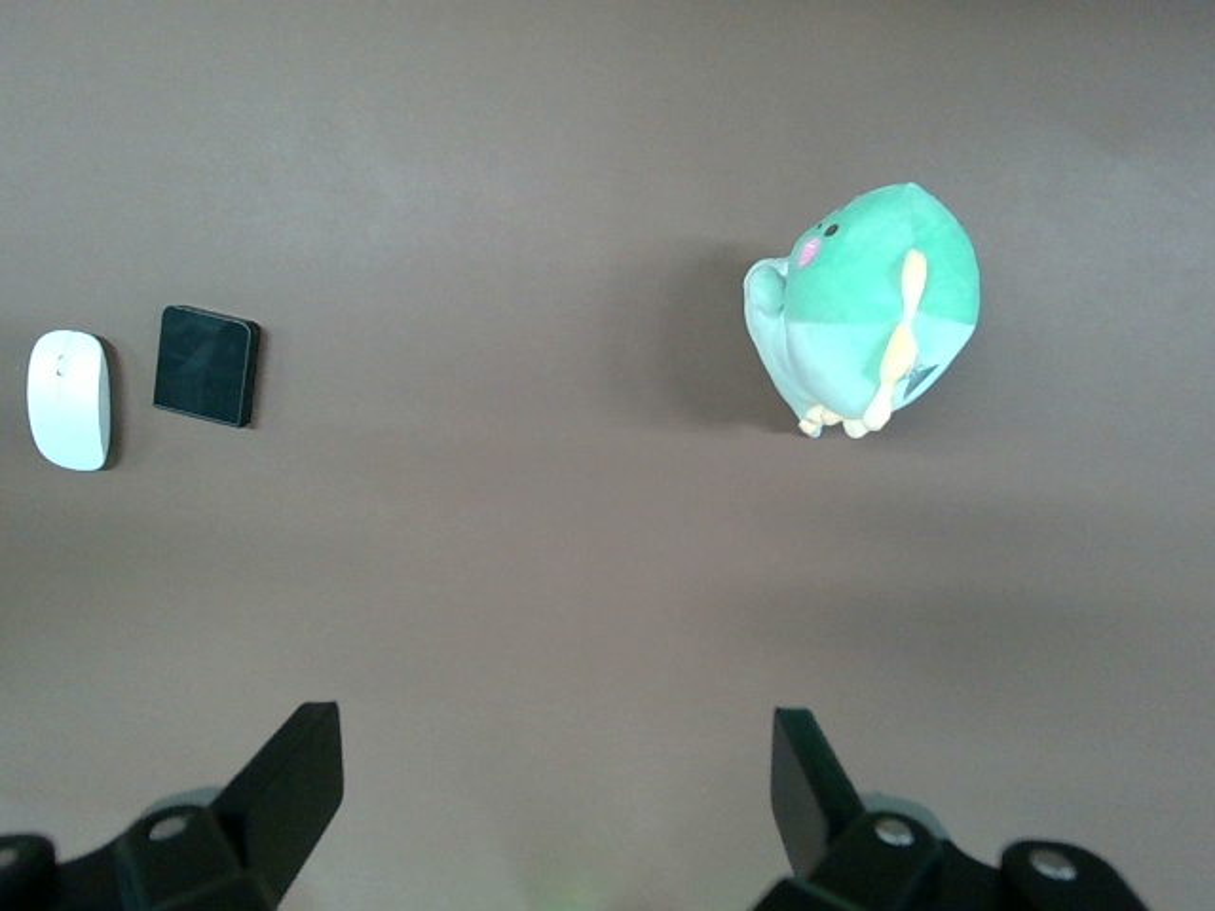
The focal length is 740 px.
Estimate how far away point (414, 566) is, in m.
0.61
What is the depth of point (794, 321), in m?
0.41
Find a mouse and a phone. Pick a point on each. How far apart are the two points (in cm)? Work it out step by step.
Mouse: at (71, 399), depth ≈ 57.7 cm
Phone: at (205, 367), depth ≈ 57.3 cm
Gap in the image plane ≈ 11.3 cm
Depth gap = 57.7 - 57.3 = 0.4 cm
Distance = √(gap in the image plane² + depth gap²) = √(11.3² + 0.4²) = 11.3 cm
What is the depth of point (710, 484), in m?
0.58
